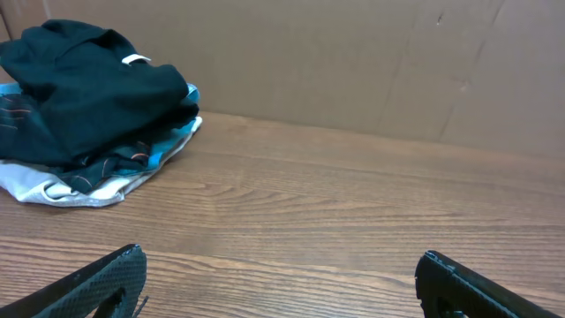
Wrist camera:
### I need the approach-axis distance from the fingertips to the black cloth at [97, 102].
around 9.1 in

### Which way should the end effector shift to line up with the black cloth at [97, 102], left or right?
left

